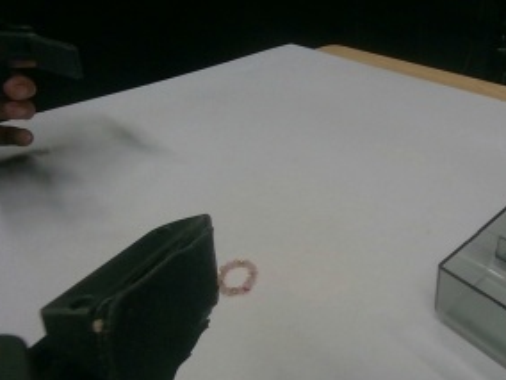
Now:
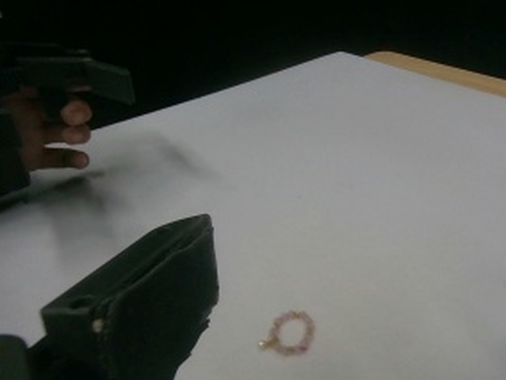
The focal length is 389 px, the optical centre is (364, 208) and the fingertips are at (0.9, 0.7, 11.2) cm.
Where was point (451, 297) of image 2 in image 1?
[379, 244]
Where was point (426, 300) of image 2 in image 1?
[357, 248]
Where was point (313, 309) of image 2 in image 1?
[256, 258]
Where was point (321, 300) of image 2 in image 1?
[264, 251]
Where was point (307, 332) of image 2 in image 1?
[250, 276]
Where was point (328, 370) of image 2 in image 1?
[268, 304]
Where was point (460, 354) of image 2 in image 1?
[384, 286]
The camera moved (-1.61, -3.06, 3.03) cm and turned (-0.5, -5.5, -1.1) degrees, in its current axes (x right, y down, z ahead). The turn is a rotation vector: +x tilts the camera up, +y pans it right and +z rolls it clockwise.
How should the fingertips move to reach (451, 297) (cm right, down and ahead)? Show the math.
Match in image 1: (379, 244)
Lens distortion: small
Without the rotation = (379, 244) rotated by (0.5, 5.5, 1.1) degrees = (416, 242)
Shift in y = 242 − 297 = -55 px
Pixels from centre = 242 − 208 = 34 px
Depth = (focal length × move down − pixels from centre × move ahead) ÷ shift = (389 × (-3.06) − 34 × 3.03) ÷ (-55) = (-1190.34 − 103.02) ÷ (-55) = -1293.36 ÷ (-55) = 23.5 cm
Right of the camera = (x − centre x) × depth ÷ focal length = (451 − 364) × 23.5 ÷ 389 = 5.3 cm
Down from the camera = (y − centre y) × depth ÷ focal length = (297 − 208) × 23.5 ÷ 389 = 5.4 cm
Offset = (right, down, depth) − fingertips = (5.3, 5.4, 23.5) − (0.9, 0.7, 11.2) = (4.4, 4.7, 12.3) cm
Is that point where the fingertips would close? no
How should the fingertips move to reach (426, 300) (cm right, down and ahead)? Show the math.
Match in image 1: (357, 248)
Lens distortion: small
Without the rotation = (357, 248) rotated by (0.5, 5.5, 1.1) degrees = (394, 245)
Shift in y = 245 − 300 = -55 px
Pixels from centre = 245 − 208 = 37 px
Depth = (focal length × move down − pixels from centre × move ahead) ÷ shift = (389 × (-3.06) − 37 × 3.03) ÷ (-55) = (-1190.34 − 112.11) ÷ (-55) = -1302.45 ÷ (-55) = 23.7 cm
Right of the camera = (x − centre x) × depth ÷ focal length = (426 − 364) × 23.7 ÷ 389 = 3.8 cm
Down from the camera = (y − centre y) × depth ÷ focal length = (300 − 208) × 23.7 ÷ 389 = 5.6 cm
Offset = (right, down, depth) − fingertips = (3.8, 5.6, 23.7) − (0.9, 0.7, 11.2) = (2.9, 4.9, 12.5) cm
Is that point where the fingertips would close? no
